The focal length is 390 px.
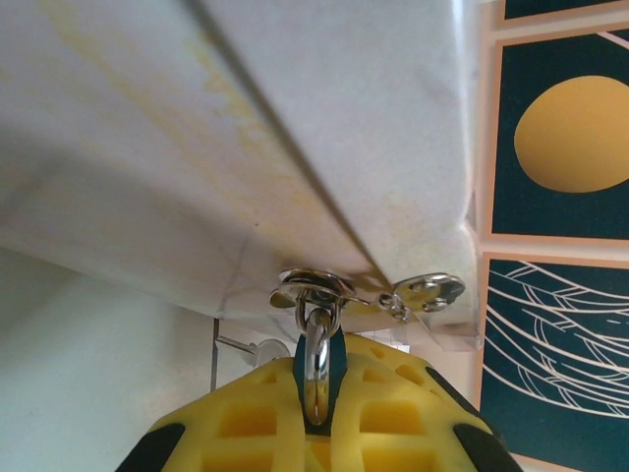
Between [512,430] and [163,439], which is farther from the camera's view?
[512,430]

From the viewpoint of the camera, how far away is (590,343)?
573 millimetres

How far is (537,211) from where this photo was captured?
60.6 centimetres

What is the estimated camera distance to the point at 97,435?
0.426 feet

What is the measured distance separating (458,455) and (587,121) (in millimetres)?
687

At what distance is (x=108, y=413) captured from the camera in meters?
0.133

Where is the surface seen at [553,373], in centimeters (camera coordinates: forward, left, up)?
(59.2, -37.1, -20.7)

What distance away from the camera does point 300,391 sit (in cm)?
7.4

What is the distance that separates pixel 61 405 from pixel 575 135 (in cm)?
70.1

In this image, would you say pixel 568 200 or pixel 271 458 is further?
pixel 568 200

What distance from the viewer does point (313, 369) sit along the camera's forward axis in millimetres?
70

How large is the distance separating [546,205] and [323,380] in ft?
2.122

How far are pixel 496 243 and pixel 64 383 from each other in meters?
0.634

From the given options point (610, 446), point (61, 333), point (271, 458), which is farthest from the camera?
point (610, 446)

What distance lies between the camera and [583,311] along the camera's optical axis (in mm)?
578

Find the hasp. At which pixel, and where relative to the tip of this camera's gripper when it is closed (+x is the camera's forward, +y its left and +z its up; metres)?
(314, 285), offset (-0.016, 0.001, 0.025)

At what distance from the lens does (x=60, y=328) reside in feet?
0.381

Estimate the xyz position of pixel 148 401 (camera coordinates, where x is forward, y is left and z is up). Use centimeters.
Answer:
(14.9, 6.3, -6.3)
